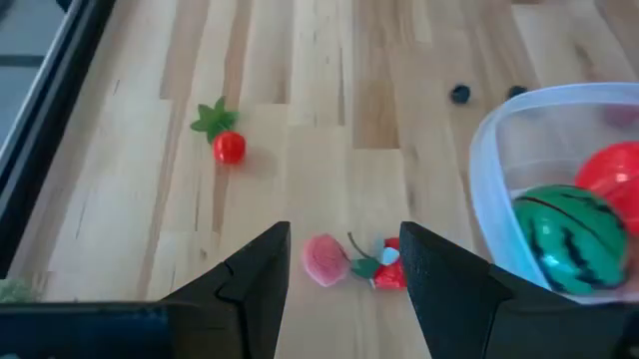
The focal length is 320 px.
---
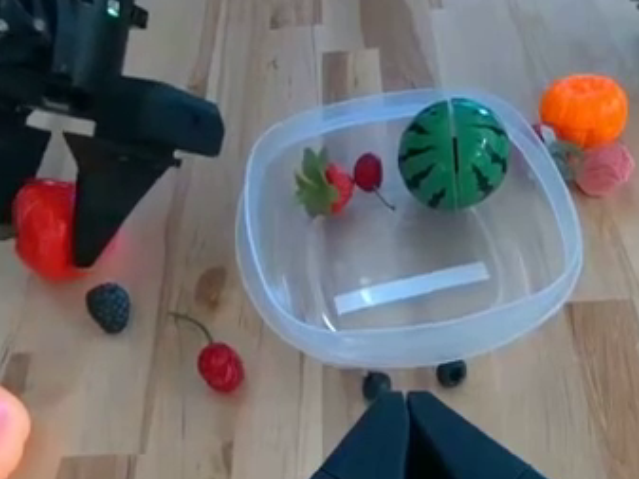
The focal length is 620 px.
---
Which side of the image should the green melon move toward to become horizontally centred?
left

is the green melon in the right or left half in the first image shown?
right

